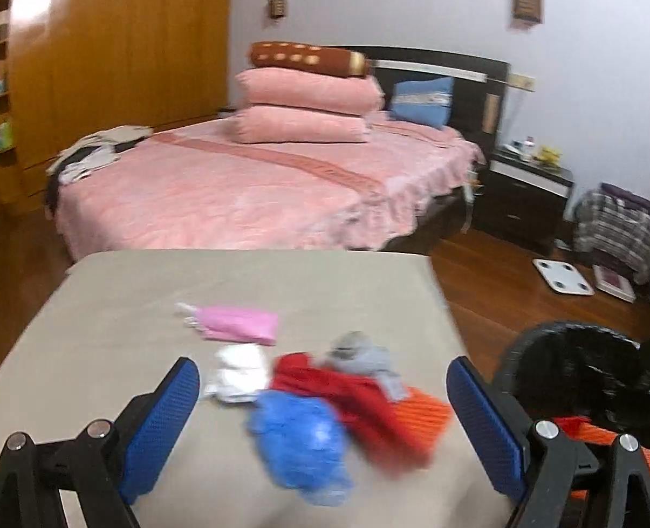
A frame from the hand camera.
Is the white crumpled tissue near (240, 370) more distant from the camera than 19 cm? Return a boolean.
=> true
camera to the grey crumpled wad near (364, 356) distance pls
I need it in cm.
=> About 27.6 cm.
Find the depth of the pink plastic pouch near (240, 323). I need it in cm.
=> Roughly 34.1 cm.
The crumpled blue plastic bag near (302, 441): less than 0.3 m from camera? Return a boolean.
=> true
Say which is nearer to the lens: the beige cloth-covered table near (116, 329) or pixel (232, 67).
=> The beige cloth-covered table near (116, 329) is closer.
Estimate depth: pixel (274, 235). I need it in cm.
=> Pixel (274, 235) sits about 71.2 cm away.
